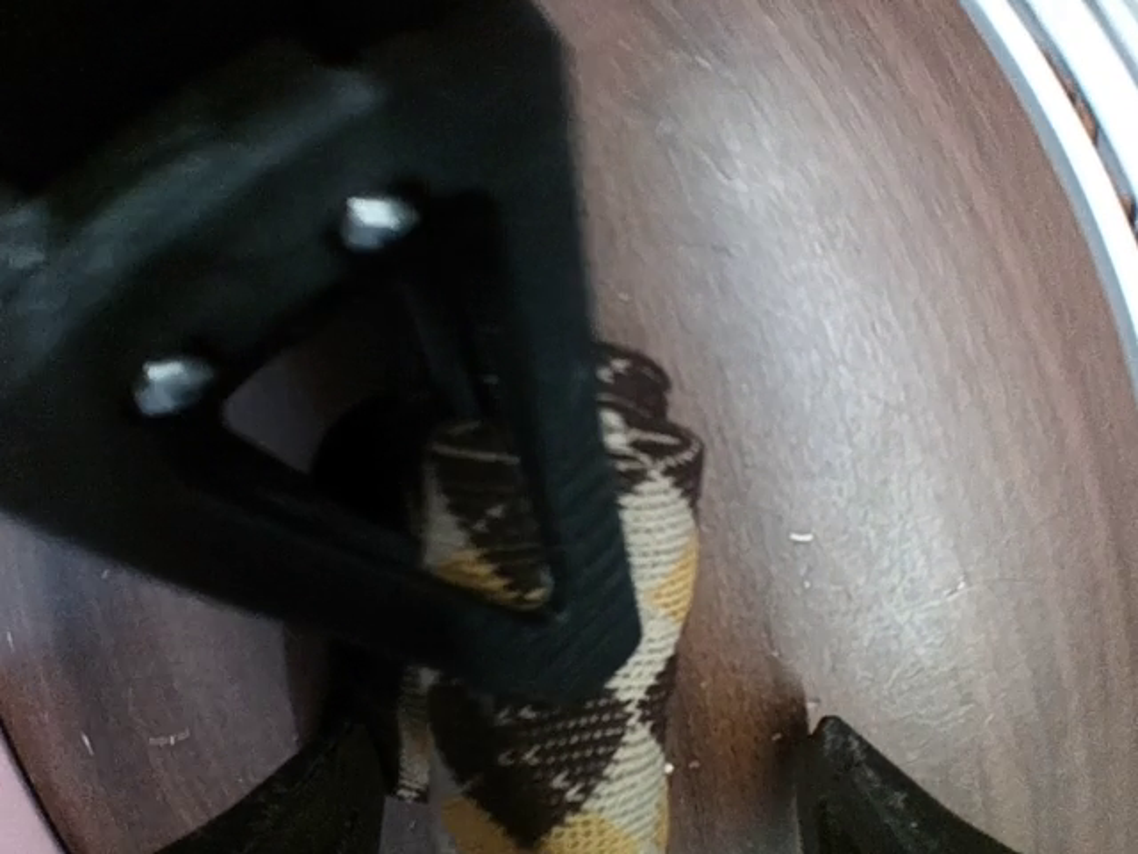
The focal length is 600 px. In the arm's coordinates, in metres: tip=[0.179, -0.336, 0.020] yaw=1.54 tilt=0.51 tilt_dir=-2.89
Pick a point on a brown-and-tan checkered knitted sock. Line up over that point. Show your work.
Brown-and-tan checkered knitted sock: pixel (523, 778)
Where the gripper would land: (590, 755)
Gap right in the image ≈ -0.005 m
Gap up in the image ≈ 0.008 m, ignoring height (the point only appears below the landing spot because of the viewpoint)
Image right, in the arm's axes = (cos(yaw), sin(yaw)) = (cos(1.54), sin(1.54)) = (0.031, 1.000)
Image up, in the arm's axes = (-sin(yaw), cos(yaw)) = (-1.000, 0.031)
Move = gap right * image right + gap up * image up = -0.005 * (0.031, 1.000) + 0.008 * (-1.000, 0.031) = (-0.008, -0.005) m
Goal = tip + move = (0.179, -0.336) + (-0.008, -0.005) = (0.171, -0.341) m
Length of the move = sqrt((-0.008)^2 + (-0.005)^2) = 0.009 m
Lined up before the move (within 0.02 m)? 0.009 < 0.02, so yes
